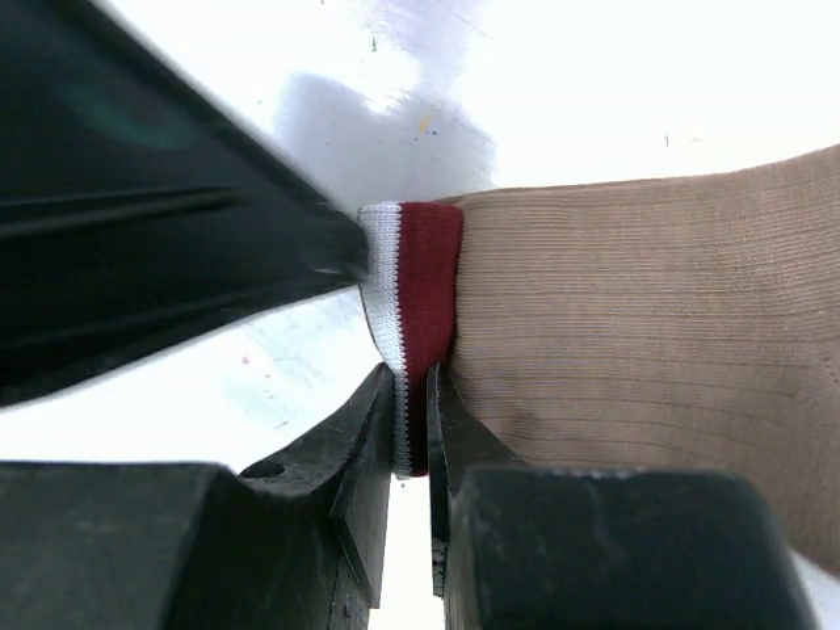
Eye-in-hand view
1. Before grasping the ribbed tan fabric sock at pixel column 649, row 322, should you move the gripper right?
Yes.
